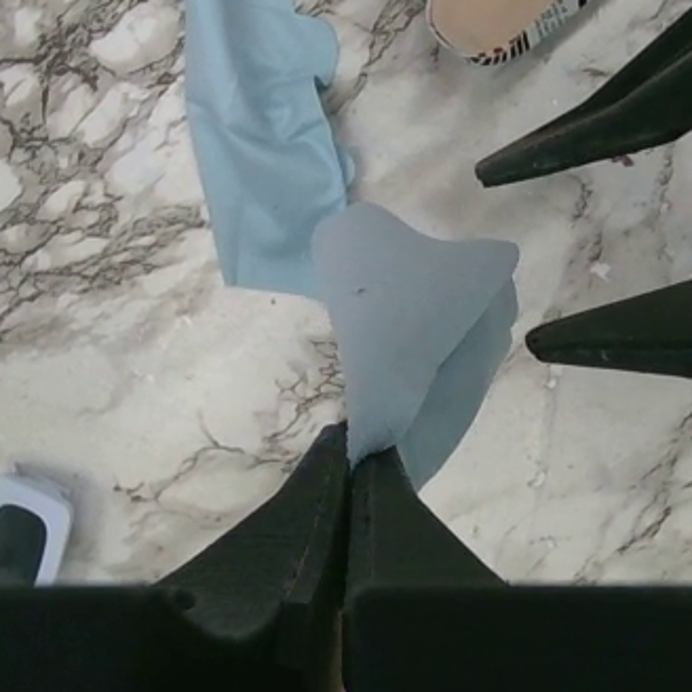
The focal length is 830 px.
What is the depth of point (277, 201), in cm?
33.4
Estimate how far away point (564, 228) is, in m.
0.341
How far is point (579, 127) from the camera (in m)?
0.161
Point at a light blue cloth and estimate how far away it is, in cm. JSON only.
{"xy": [258, 58], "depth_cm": 33.5}
